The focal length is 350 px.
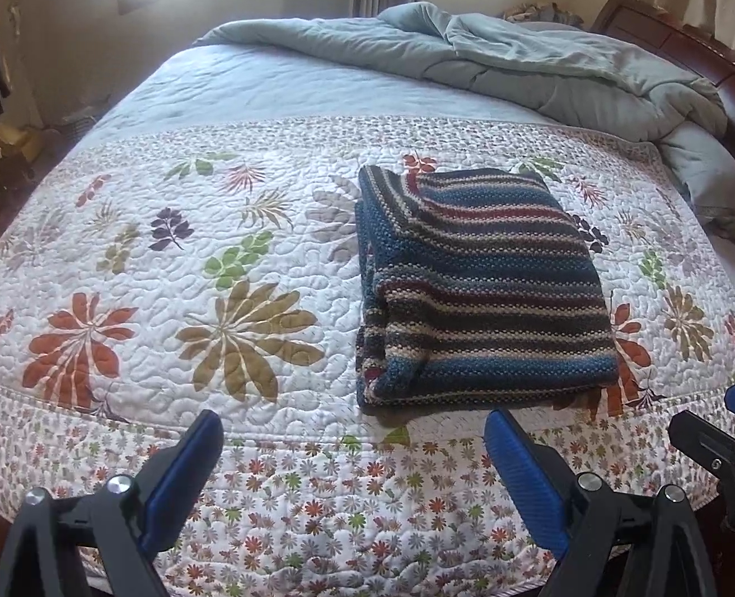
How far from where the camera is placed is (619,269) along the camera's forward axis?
1.305 feet

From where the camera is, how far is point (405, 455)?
0.871 feet

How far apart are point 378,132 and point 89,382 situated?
599 mm

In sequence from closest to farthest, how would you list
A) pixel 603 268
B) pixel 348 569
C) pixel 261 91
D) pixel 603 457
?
pixel 348 569 < pixel 603 457 < pixel 603 268 < pixel 261 91

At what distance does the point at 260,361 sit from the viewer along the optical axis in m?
0.30

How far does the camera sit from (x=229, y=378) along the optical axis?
29.1 centimetres

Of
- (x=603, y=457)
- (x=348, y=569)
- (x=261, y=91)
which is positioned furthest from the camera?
(x=261, y=91)

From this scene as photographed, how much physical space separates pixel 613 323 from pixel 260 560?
44.1 centimetres

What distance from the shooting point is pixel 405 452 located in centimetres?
26.8

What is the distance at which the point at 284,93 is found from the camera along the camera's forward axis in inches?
29.19

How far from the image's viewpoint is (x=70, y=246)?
37.5 cm

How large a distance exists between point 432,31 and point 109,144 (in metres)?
1.01

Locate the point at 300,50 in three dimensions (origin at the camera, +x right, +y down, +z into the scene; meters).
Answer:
(-0.214, -0.839, 0.927)

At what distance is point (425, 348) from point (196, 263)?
28.1 centimetres

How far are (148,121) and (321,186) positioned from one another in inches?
23.15

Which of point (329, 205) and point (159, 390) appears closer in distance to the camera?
point (159, 390)

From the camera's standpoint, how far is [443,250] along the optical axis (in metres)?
0.30

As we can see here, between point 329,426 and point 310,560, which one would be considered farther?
point 329,426

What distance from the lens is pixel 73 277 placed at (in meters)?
0.34

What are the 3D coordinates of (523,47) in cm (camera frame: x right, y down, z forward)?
(42.2, -67.5, 67.2)

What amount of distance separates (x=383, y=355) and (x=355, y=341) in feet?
0.21

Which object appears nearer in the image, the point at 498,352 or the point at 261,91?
the point at 498,352

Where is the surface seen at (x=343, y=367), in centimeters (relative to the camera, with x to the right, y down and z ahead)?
(-2.1, 6.3, 30.7)
